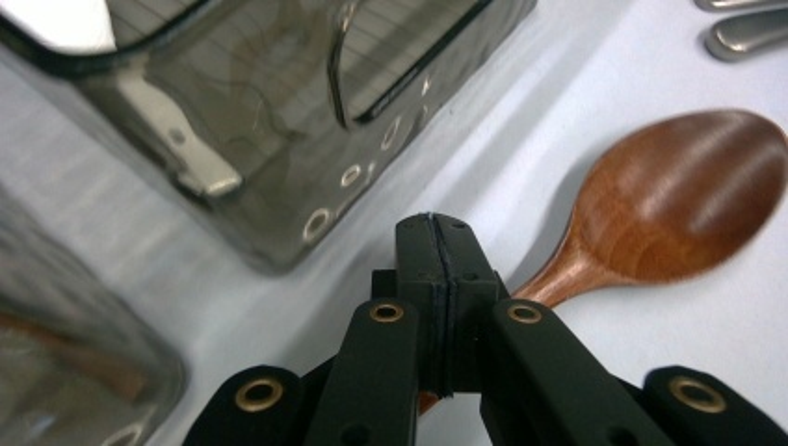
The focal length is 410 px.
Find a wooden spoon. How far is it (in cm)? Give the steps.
Position in the image: (682, 190)
Opposite edges: (627, 137), (668, 282)
Size in the image = sqrt((668 - 627)^2 + (282 - 137)^2) = 151 px
Physical size: about 4.2 cm
Distance = focal length * physical size / size in the image = 410 * 4.2 / 151 = 11.4 cm
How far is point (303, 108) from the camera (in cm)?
7.5
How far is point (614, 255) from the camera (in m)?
0.104
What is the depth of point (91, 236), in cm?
11.8
